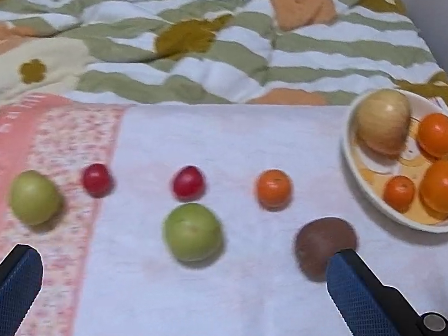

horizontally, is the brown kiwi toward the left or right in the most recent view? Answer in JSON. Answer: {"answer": "right"}
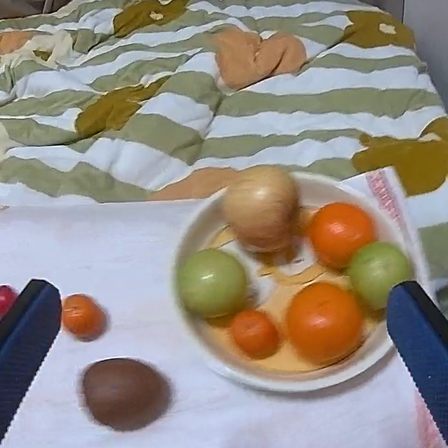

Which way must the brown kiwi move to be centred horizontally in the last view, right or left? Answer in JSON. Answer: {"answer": "right"}
